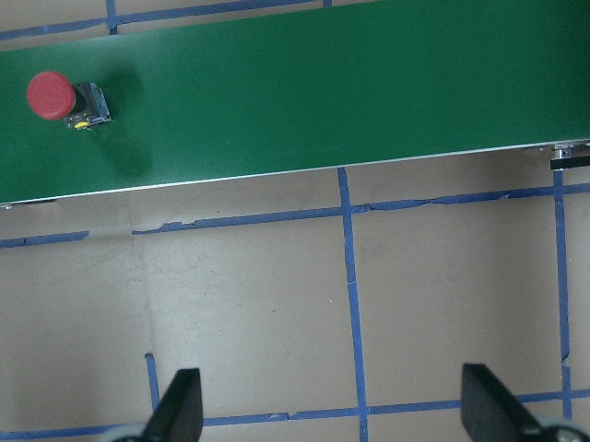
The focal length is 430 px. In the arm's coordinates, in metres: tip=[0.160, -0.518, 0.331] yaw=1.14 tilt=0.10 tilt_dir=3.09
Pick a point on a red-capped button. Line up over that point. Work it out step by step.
Red-capped button: at (50, 91)
Going straight down, the gripper lands at: (320, 266)
Offset right in the image ≈ -0.222 m
Offset up in the image ≈ 0.167 m
Image right, in the arm's axes = (cos(yaw), sin(yaw)) = (cos(1.14), sin(1.14)) = (0.418, 0.909)
Image up, in the arm's axes = (-sin(yaw), cos(yaw)) = (-0.909, 0.418)
Move = offset right × image right + offset up × image up = -0.222 × (0.418, 0.909) + 0.167 × (-0.909, 0.418) = (-0.245, -0.132) m
Target = tip + move = (0.160, -0.518) + (-0.245, -0.132) = (-0.085, -0.650) m
Length of the move = √((-0.245)² + (-0.132)²) = 0.278 m
Lined up already (within 0.02 m)? 0.278 ≥ 0.02, so no
